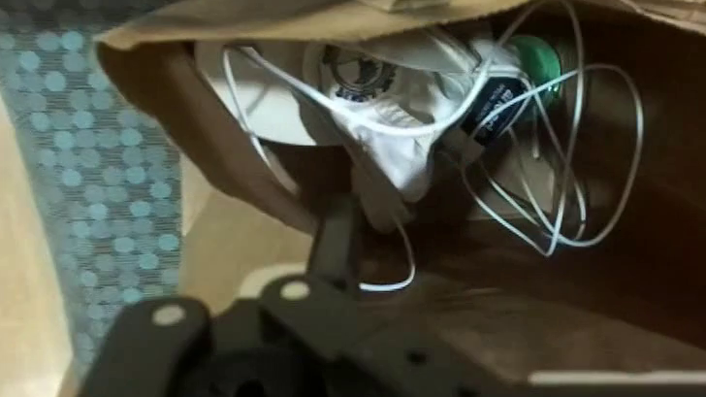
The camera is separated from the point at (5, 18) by 50.0 centimetres.
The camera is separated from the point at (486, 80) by 45.8 centimetres.
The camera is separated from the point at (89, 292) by 57.1 centimetres.
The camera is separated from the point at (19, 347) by 106.7 centimetres.
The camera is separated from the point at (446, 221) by 50.9 centimetres.
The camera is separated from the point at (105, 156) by 53.0 centimetres.
